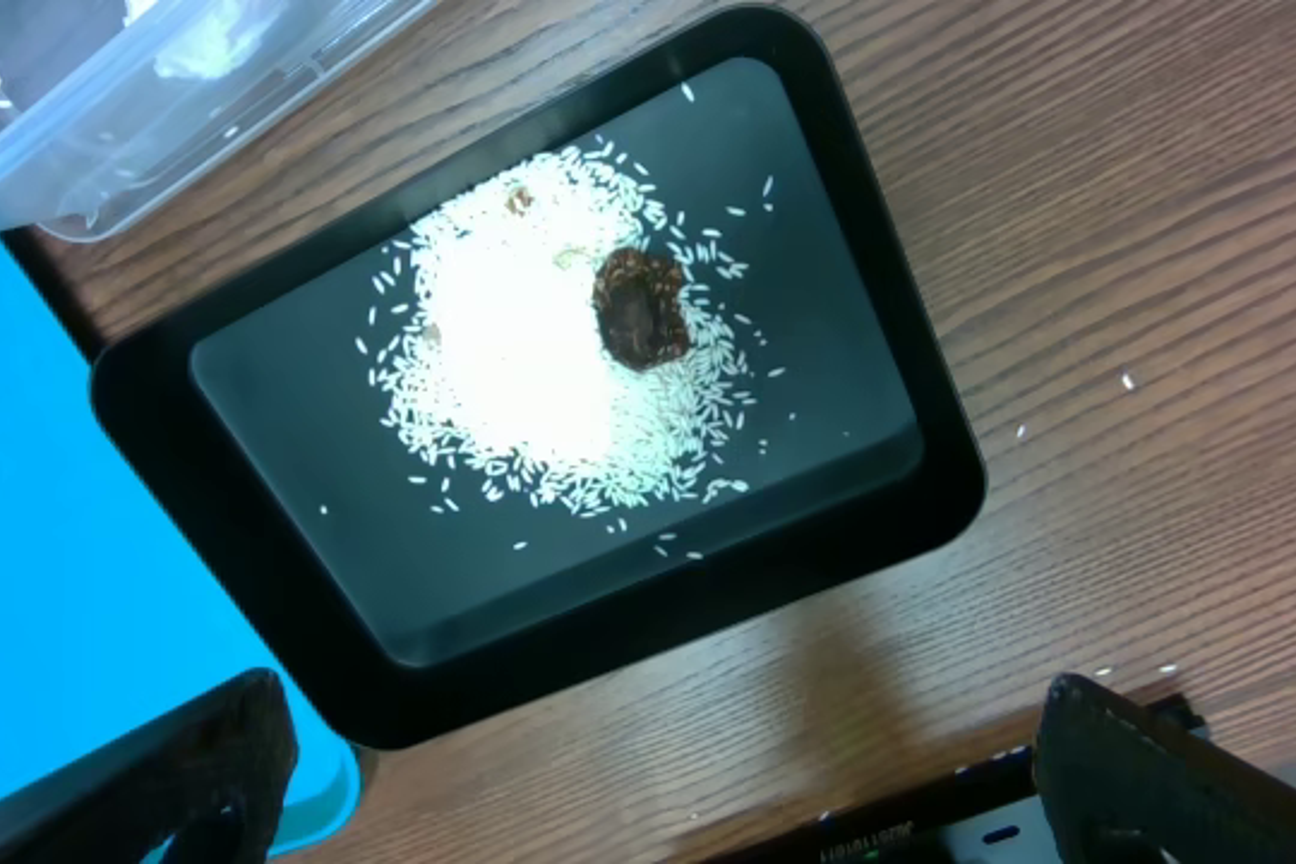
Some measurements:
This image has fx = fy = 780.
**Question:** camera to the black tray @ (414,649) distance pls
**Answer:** about 0.346 metres

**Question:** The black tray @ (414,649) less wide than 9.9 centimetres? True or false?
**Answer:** false

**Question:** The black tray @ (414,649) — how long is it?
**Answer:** about 0.280 metres

